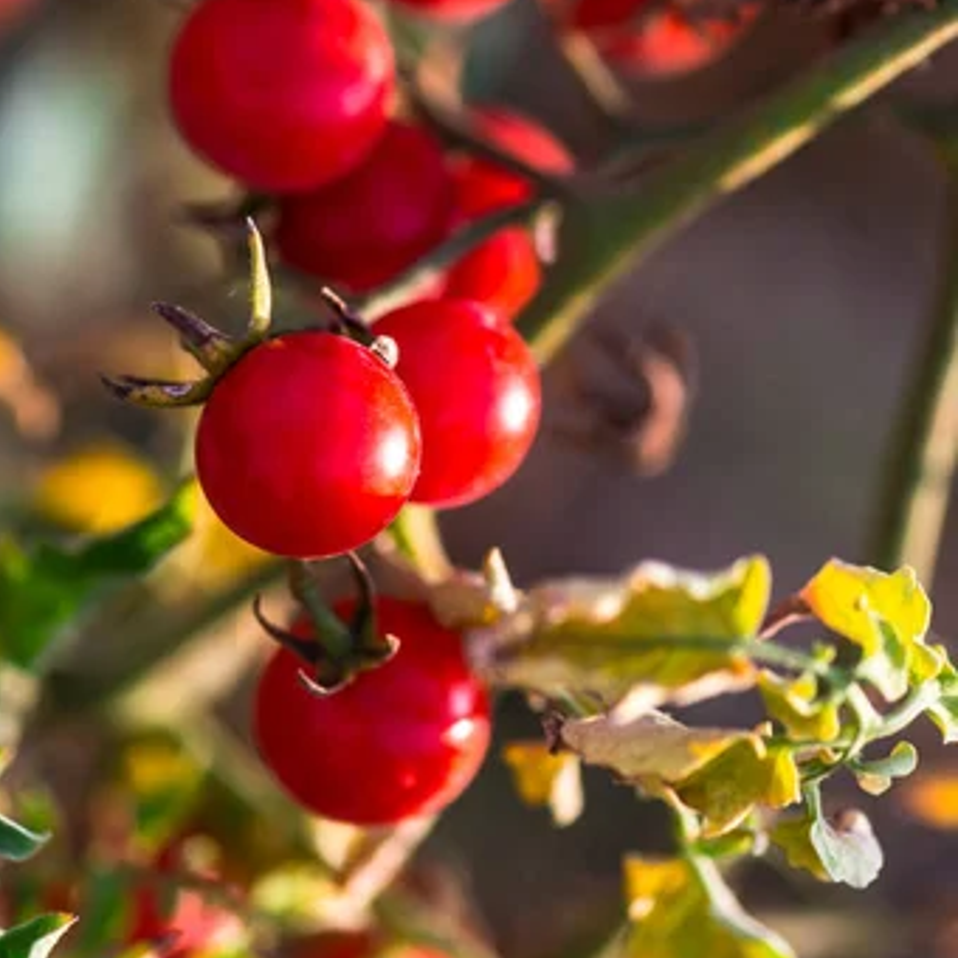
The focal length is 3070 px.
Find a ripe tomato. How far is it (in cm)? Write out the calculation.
Pixel: (378, 725)
Opposite edges: (266, 762), (483, 688)
Span in the image = √((483 - 266)² + (762 - 688)²) = 229 px
Actual span ≈ 2.5 cm
Depth = focal length × actual span / span in the image = 3070 × 2.5 / 229 = 33.5 cm
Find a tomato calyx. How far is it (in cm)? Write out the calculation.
Pixel: (331, 632)
Opposite edges: (291, 562), (359, 674)
Span in the image = √((359 - 291)² + (674 - 562)²) = 131 px
Actual span ≈ 1.4 cm
Depth = focal length × actual span / span in the image = 3070 × 1.4 / 131 = 32.8 cm
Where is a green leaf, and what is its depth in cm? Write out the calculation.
Pixel: (635, 635)
Opposite edges: (480, 655), (764, 615)
Span in the image = √((764 - 480)² + (655 - 615)²) = 287 px
Actual span ≈ 3.0 cm
Depth = focal length × actual span / span in the image = 3070 × 3.0 / 287 = 32.1 cm
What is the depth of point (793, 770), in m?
0.30
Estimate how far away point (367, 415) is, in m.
0.31
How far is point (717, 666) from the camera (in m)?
0.31
